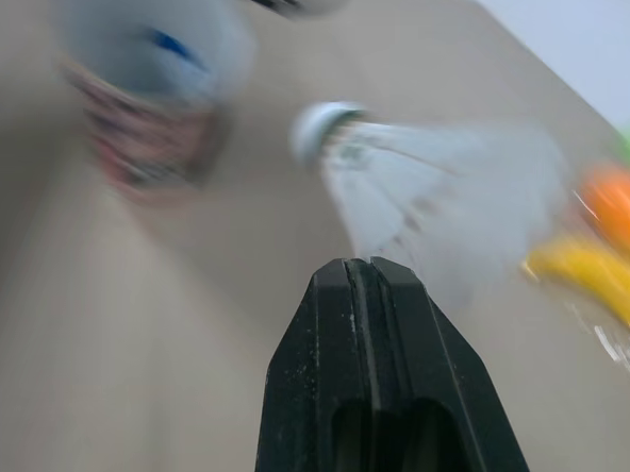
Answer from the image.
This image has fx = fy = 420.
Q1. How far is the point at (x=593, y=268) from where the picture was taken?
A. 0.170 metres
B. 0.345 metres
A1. B. 0.345 metres

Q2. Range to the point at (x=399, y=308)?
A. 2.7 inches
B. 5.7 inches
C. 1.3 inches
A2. A. 2.7 inches

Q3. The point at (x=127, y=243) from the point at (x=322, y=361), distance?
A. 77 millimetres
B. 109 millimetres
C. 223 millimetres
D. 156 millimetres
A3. C. 223 millimetres

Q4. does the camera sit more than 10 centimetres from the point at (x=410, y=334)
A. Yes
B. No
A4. B. No

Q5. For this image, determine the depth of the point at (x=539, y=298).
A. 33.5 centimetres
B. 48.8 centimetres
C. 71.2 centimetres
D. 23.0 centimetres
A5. A. 33.5 centimetres

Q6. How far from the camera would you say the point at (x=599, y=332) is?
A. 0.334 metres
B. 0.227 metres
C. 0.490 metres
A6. A. 0.334 metres

